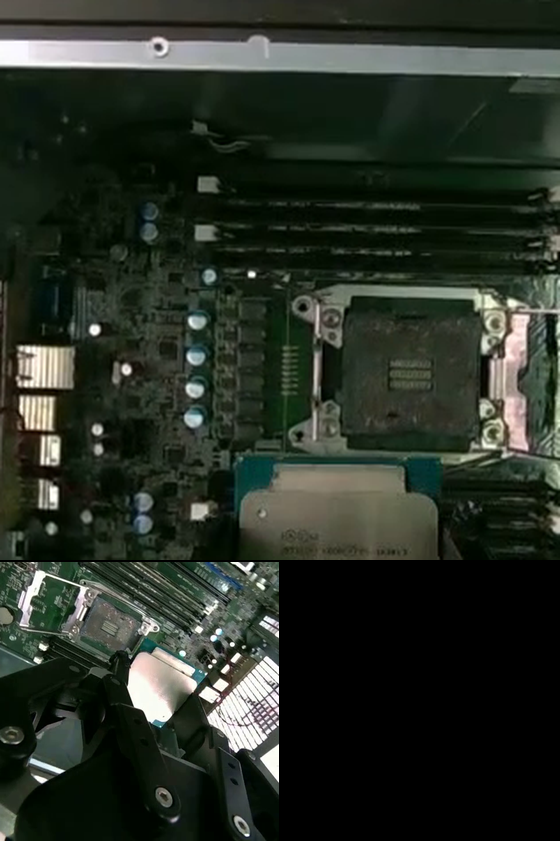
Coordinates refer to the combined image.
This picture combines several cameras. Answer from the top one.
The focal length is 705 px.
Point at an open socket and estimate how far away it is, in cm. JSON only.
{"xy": [405, 375], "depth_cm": 30.2}
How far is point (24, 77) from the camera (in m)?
0.167
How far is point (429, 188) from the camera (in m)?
0.307
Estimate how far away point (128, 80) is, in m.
0.171
